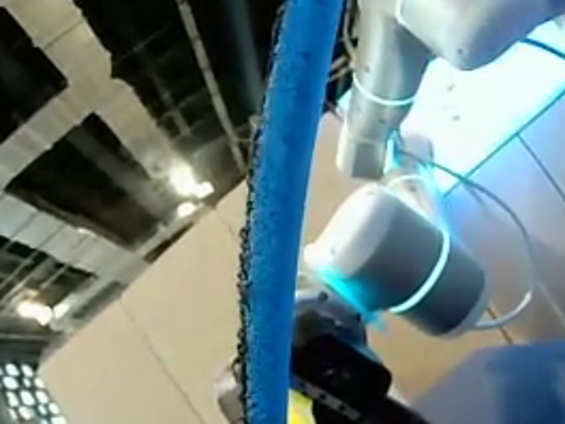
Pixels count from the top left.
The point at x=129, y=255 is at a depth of 707.2cm.
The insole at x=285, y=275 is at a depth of 6.3cm.
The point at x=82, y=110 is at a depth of 540.5cm.
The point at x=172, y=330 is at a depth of 237.5cm.
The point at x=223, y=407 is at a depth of 176.8cm.
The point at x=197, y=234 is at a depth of 245.7cm.
